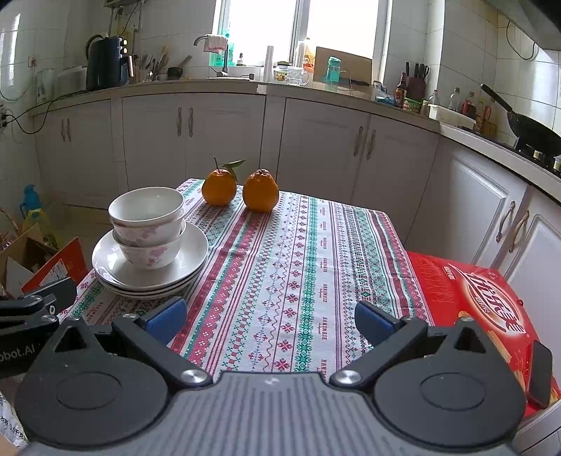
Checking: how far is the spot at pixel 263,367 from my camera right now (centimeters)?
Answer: 27.2 cm.
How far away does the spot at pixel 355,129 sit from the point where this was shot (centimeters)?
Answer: 104.1 cm.
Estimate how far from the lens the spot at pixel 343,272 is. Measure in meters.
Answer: 0.433 m.
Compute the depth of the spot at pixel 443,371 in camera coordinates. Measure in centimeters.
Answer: 4.7 cm.
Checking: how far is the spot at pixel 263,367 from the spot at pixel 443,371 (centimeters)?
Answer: 25.6 cm.
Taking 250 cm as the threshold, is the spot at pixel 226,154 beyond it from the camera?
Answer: Nope.
